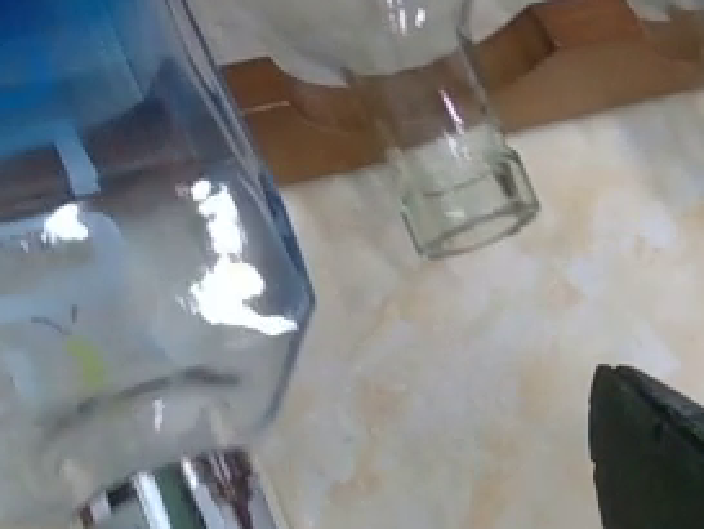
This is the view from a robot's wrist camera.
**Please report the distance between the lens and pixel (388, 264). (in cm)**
28.7

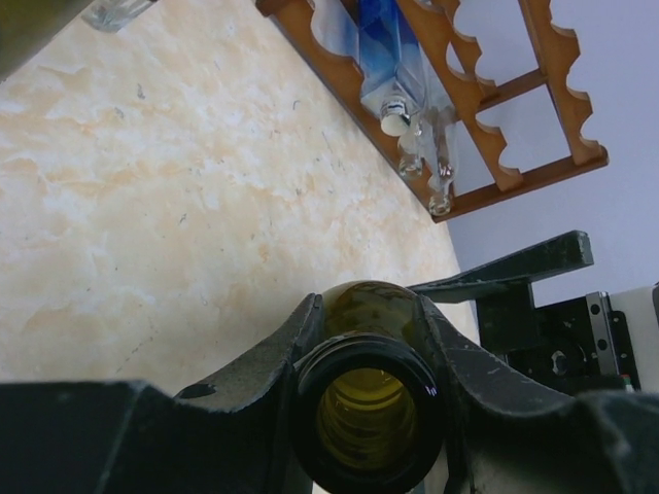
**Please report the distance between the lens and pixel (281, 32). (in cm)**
46.3

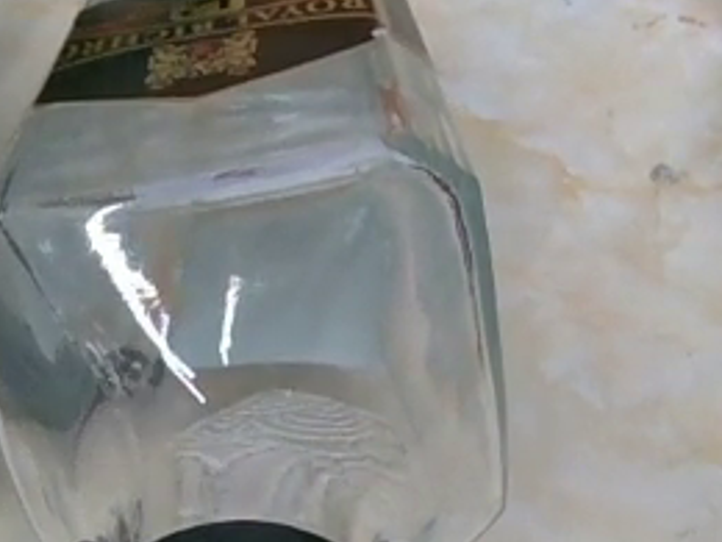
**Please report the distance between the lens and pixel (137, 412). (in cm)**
12.6

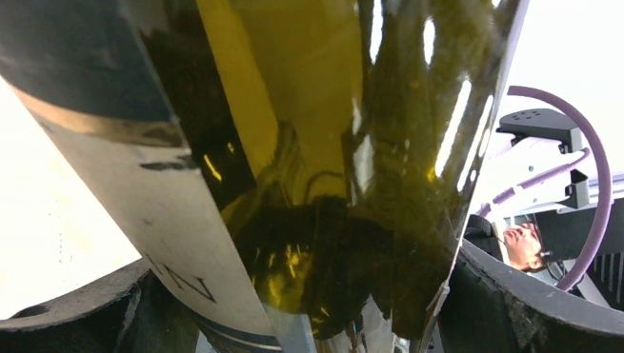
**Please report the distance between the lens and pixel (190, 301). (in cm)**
8.4

